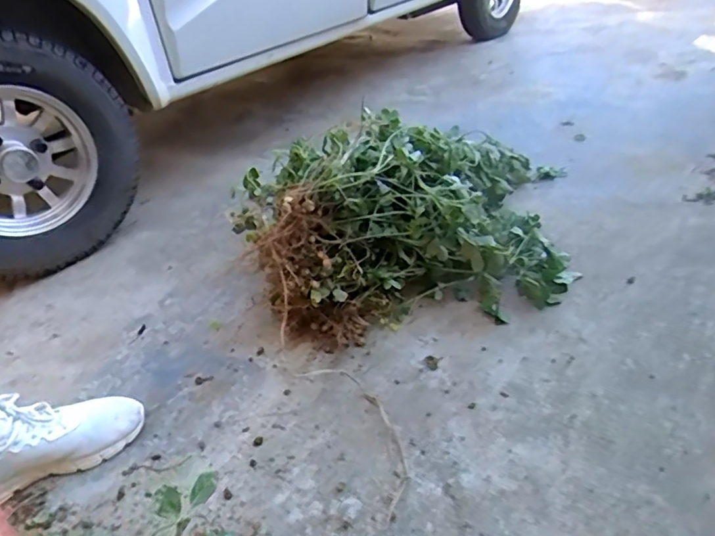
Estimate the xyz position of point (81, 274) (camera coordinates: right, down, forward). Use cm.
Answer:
(-55.7, 1.4, 104.9)

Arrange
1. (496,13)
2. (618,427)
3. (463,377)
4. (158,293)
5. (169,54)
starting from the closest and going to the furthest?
(618,427) < (463,377) < (158,293) < (169,54) < (496,13)

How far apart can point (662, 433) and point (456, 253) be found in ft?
1.27

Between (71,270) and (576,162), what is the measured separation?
43.05 inches

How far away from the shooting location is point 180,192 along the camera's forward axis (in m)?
1.31

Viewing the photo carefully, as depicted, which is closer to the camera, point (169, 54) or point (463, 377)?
point (463, 377)

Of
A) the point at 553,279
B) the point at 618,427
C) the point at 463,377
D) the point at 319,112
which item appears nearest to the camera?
the point at 618,427

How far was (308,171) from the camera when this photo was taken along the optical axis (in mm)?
844

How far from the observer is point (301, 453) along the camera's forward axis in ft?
2.17

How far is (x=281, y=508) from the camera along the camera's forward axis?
1.969 ft

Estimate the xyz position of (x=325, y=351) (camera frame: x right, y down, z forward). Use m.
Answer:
(-0.049, 0.128, 0.800)

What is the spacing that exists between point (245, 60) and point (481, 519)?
42.23 inches

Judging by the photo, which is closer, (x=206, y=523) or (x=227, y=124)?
(x=206, y=523)

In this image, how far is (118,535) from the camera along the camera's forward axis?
0.59m

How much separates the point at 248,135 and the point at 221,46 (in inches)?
10.25

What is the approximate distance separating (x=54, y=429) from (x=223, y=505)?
0.774ft

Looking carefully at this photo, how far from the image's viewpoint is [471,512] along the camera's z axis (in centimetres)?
57.1

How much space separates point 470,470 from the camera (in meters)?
0.61

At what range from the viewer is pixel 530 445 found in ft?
2.06

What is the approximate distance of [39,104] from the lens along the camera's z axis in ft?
3.04

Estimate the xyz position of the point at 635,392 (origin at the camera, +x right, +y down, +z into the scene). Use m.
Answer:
(0.353, 0.158, 0.660)

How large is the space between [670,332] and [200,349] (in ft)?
2.29

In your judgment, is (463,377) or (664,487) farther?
(463,377)
